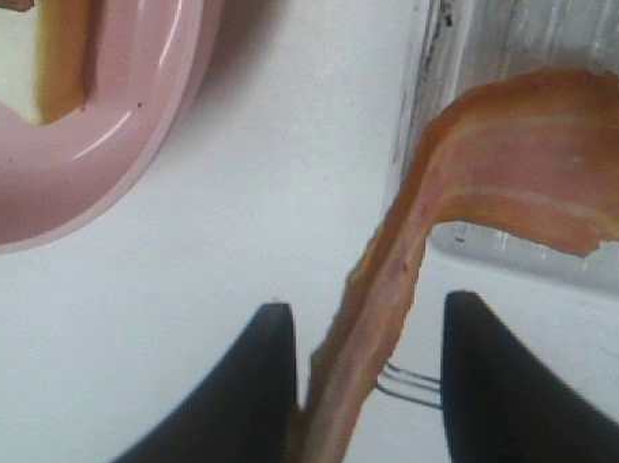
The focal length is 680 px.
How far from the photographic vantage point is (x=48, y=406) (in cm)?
28.5

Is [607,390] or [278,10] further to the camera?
[607,390]

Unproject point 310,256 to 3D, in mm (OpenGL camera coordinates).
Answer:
(0, -8, -210)

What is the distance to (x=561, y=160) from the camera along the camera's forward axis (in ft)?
0.533

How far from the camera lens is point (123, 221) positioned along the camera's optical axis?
226 millimetres

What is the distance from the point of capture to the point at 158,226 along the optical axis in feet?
0.730

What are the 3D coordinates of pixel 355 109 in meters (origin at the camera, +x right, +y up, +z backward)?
(0.012, 0.033, -0.181)

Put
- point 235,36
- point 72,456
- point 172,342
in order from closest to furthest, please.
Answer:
point 235,36, point 172,342, point 72,456

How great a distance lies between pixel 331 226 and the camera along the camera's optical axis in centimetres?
20.2

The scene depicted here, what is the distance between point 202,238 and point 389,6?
0.315 feet

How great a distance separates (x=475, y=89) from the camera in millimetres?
162

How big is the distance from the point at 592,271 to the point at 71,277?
0.170 meters

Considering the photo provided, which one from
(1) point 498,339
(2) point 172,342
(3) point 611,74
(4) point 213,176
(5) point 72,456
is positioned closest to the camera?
(1) point 498,339

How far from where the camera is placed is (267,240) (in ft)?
0.695

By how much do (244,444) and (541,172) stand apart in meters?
0.113

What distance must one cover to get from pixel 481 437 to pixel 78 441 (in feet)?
0.765

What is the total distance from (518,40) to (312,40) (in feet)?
0.172

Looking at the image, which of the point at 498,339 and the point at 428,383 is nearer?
the point at 498,339

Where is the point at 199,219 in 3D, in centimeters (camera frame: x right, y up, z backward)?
(-3.4, 0.4, -21.6)

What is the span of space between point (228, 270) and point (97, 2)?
90 mm

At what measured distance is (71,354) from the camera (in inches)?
10.46

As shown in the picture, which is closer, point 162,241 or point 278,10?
point 278,10

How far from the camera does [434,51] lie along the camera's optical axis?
166 mm
